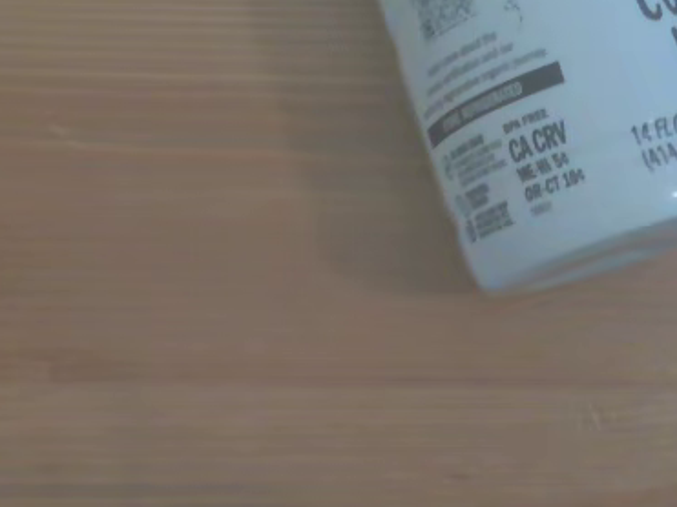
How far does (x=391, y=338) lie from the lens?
248 mm

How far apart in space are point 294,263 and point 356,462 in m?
0.05

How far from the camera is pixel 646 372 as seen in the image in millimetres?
244

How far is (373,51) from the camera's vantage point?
10.07 inches

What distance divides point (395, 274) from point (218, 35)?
6.9 cm

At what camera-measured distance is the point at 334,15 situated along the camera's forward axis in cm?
25.7

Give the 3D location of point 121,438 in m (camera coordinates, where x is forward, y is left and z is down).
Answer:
(0.249, 0.047, 0.040)

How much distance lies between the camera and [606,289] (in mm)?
247

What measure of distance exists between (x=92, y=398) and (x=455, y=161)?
0.10 m

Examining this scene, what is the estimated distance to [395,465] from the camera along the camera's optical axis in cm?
24.5

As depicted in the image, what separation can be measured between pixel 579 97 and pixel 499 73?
0.02m

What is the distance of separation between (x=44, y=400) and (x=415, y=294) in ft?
0.28

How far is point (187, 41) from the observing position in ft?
0.85

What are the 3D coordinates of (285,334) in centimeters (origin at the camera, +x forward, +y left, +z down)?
(24.9, 1.2, 1.8)

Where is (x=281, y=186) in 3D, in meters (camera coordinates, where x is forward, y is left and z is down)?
(0.253, 0.013, -0.015)

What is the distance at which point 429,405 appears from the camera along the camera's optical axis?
0.25 m

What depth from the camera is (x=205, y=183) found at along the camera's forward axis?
0.25 m

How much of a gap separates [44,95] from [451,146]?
0.321 feet
